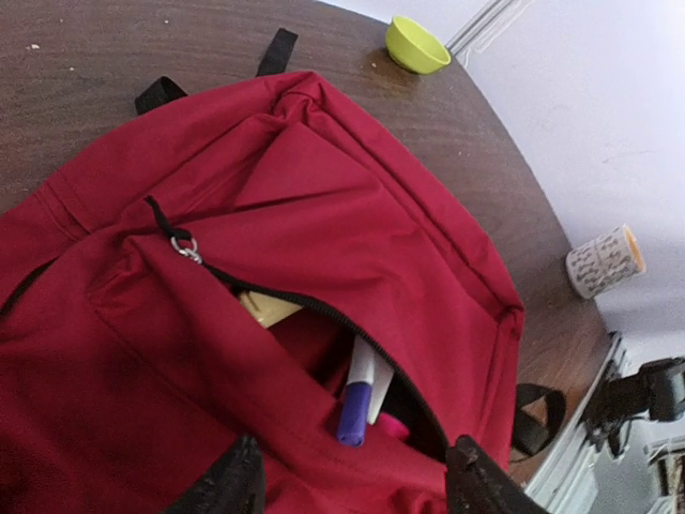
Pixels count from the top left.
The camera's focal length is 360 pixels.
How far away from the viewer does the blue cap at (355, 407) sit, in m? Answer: Approximately 0.155 meters.
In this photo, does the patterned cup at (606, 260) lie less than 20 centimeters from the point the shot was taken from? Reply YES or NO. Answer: NO
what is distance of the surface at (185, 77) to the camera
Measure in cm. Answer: It's about 26.4 centimeters away.
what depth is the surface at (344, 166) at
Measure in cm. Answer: Roughly 23.3 centimeters.
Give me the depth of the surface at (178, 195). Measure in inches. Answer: About 7.7 inches.
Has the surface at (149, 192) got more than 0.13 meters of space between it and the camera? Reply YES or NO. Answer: YES
